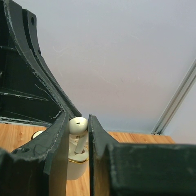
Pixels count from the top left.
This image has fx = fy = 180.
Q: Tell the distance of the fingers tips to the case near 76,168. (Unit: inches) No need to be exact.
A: 2 in
